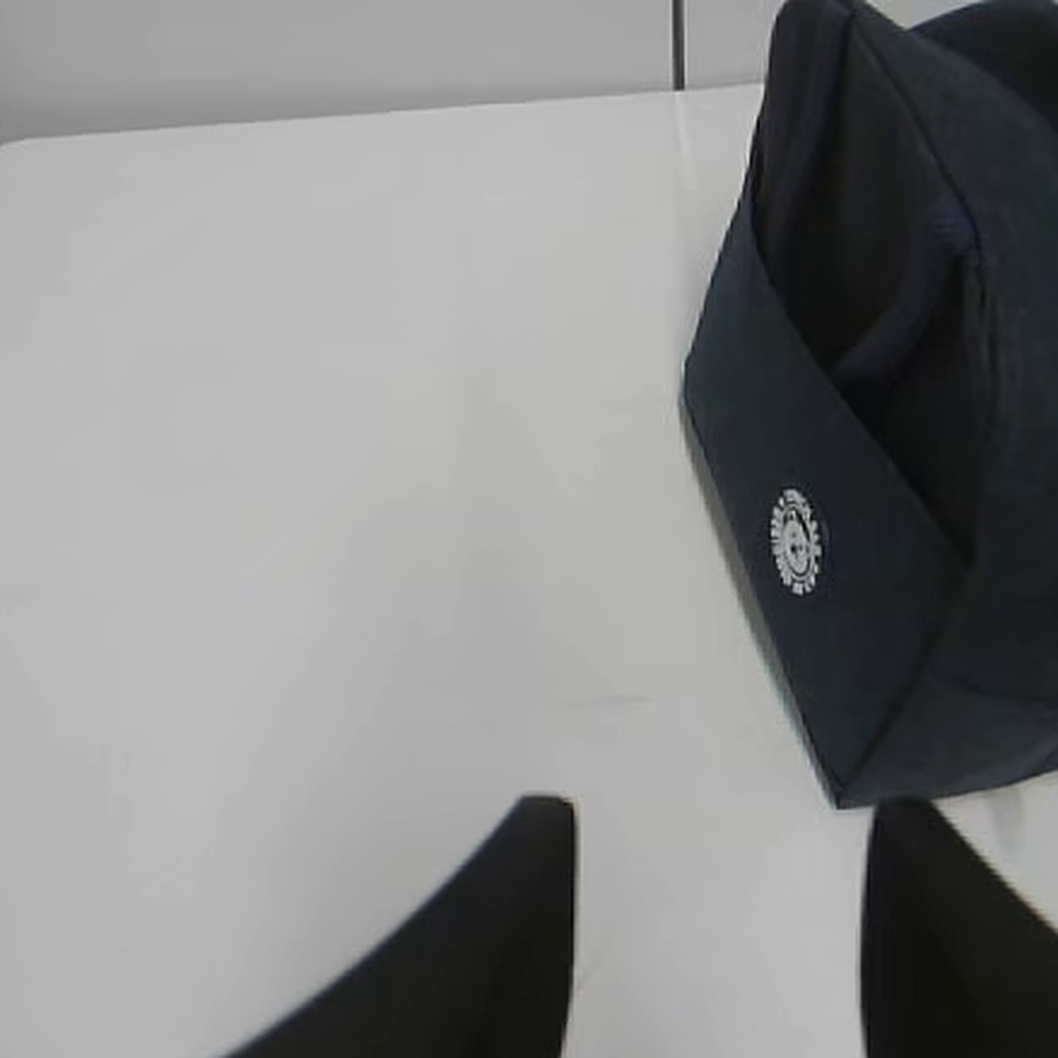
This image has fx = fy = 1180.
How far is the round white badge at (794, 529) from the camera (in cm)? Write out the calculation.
Physical size ≈ 3.4 cm
Edges: (790, 489), (803, 595)
Size in the image = √((803 − 790)² + (595 − 489)²) = 107 px
Depth = focal length × physical size ÷ size in the image = 1180 × 3.4 ÷ 107 = 37.5 cm
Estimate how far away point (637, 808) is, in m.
0.383
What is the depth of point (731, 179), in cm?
62.4
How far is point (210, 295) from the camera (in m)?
0.558
